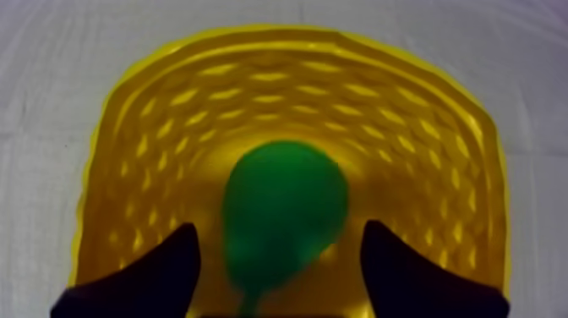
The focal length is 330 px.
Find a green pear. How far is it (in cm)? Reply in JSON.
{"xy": [284, 207], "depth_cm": 21.3}
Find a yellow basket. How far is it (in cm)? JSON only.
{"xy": [279, 75], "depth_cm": 16.4}
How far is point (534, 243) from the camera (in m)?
0.24
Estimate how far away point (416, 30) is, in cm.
28.3
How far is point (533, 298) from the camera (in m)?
0.22
